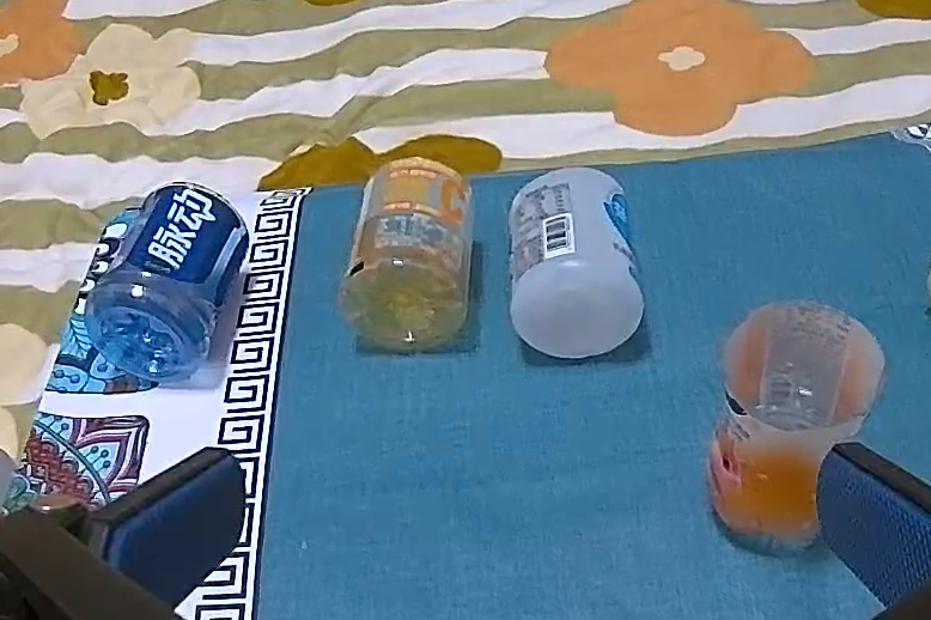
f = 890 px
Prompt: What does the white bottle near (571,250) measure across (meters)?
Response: 0.055 meters

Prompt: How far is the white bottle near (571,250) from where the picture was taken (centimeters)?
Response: 38.5 centimeters

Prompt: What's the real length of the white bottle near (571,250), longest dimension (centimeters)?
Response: 8.9 centimeters

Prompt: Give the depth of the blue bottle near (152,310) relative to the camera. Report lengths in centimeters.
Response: 38.2 centimeters

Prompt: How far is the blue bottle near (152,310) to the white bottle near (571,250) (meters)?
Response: 0.192 meters

